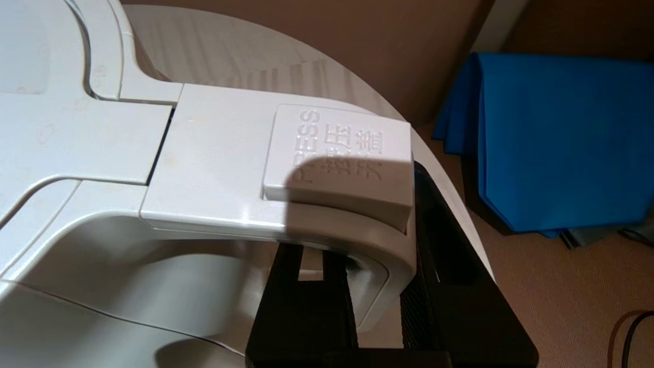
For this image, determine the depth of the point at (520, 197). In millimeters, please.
That's 468 mm.
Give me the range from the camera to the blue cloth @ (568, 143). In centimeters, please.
Maybe 47.3 cm.
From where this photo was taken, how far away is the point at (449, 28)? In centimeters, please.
Somewhere near 50.4 cm.
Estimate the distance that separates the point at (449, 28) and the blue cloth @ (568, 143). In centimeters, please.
Around 21.4 cm.
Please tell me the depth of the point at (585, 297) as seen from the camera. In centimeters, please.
48.7 cm from the camera.
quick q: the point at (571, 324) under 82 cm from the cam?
Yes.
